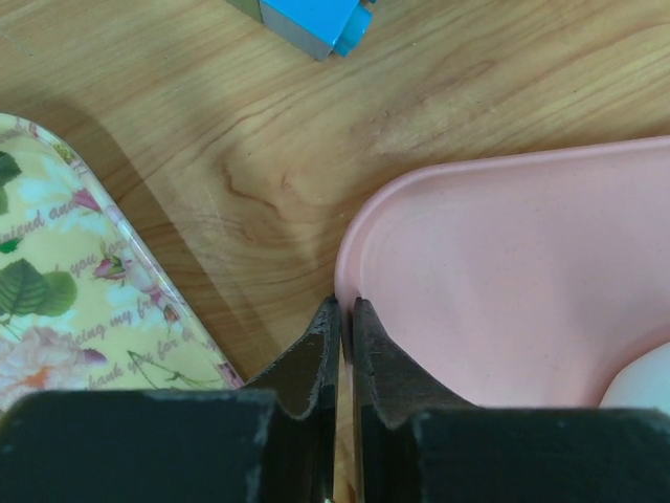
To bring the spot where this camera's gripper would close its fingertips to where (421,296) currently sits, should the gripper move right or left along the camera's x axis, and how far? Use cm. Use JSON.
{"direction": "right", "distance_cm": 2.5}

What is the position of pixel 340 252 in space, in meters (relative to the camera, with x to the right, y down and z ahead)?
(0.002, 0.000, 0.145)

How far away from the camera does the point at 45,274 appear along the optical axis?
5.38 inches

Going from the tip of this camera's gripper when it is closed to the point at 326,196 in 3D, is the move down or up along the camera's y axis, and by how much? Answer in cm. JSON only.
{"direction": "up", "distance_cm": 3.6}

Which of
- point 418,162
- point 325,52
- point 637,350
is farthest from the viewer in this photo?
point 637,350

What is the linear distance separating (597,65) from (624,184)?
1.59 inches

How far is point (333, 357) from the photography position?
0.325ft

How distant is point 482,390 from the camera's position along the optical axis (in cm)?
16.5

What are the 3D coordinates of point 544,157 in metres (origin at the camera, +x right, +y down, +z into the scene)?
(0.068, -0.030, 0.143)

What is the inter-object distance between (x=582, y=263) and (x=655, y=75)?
65 millimetres

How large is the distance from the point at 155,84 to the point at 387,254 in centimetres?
8.5

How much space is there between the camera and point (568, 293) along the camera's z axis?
0.157 meters

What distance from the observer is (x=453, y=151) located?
143mm

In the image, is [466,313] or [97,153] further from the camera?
[466,313]

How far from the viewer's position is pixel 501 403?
167 mm

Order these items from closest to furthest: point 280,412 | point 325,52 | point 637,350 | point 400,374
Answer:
point 280,412 < point 400,374 < point 325,52 < point 637,350

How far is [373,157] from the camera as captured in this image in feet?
0.463

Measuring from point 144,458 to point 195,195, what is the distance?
11.5 centimetres

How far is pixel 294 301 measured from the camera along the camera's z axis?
0.151 metres

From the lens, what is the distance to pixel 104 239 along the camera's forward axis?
0.445ft

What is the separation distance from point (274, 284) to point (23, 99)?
0.286 ft

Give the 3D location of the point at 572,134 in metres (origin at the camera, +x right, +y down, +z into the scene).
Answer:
(0.078, -0.038, 0.145)

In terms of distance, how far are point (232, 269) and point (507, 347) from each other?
10.0 centimetres

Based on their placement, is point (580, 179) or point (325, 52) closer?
point (325, 52)

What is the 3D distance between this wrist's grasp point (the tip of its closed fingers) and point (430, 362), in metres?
0.038

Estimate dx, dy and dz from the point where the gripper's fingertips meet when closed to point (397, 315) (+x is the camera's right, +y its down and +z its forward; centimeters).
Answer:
(1.7, 0.3, 0.4)

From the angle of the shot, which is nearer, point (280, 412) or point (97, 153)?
point (280, 412)
